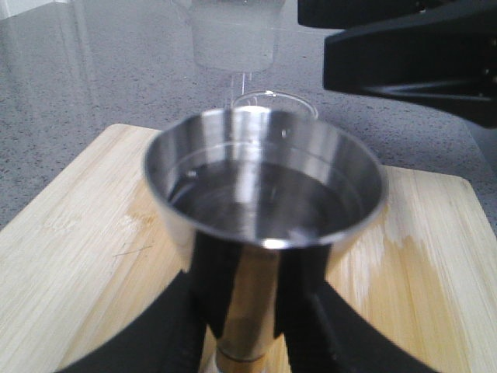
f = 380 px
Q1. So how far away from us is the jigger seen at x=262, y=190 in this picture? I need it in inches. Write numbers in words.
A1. four inches

